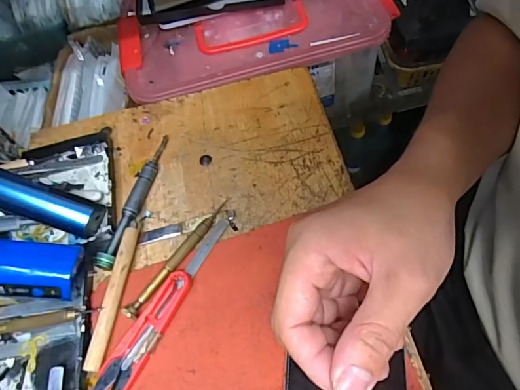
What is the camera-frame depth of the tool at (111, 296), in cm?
32.3
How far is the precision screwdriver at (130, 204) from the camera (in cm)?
36.9
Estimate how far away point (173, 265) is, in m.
0.334
